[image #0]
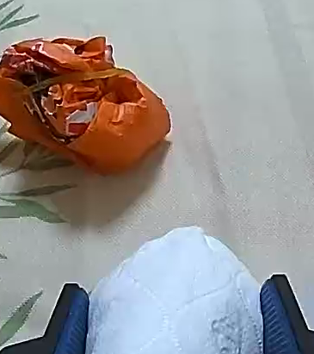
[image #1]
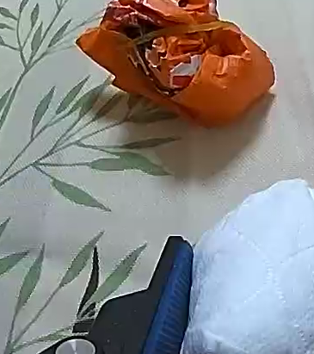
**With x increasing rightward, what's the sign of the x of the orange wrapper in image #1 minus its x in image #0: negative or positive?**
positive

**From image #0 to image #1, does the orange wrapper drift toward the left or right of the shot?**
right

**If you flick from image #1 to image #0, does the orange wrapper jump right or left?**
left

